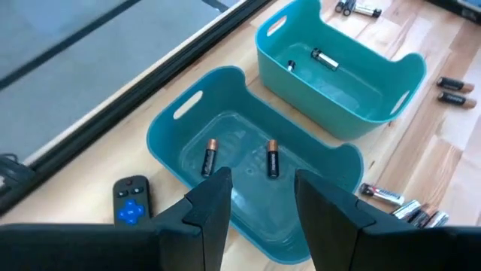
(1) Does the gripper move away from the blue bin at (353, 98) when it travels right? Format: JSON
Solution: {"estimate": false}
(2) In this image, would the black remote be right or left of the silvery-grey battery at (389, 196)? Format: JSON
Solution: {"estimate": "left"}
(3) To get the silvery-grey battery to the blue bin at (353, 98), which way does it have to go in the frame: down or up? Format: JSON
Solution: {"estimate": "up"}
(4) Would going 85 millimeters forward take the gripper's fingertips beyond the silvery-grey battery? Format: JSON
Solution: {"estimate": false}
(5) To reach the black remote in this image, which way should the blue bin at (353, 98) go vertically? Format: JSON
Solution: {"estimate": "down"}
